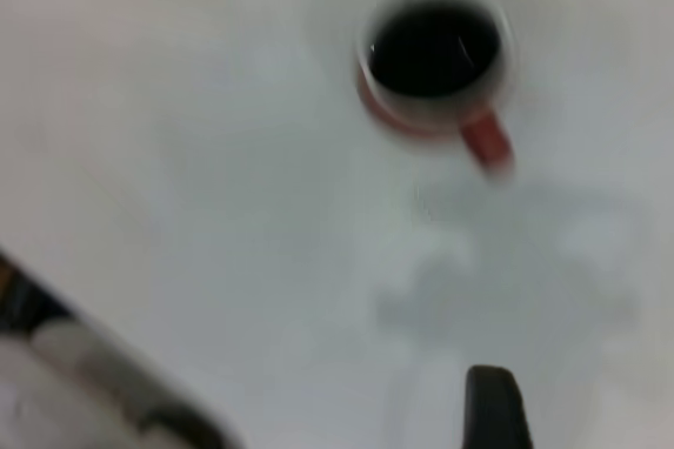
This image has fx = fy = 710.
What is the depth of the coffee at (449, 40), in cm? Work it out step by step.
Actual size ~ 7.8 cm
Endpoints: (374, 78), (492, 19)
Apparent size = sqrt((492 - 374)**2 + (78 - 19)**2) = 132 px
Distance from the camera = focal length * actual size / apparent size = 710 * 7.8 / 132 = 42.0 cm
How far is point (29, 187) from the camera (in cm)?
48.7
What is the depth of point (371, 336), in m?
0.476
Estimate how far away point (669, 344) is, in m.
0.466
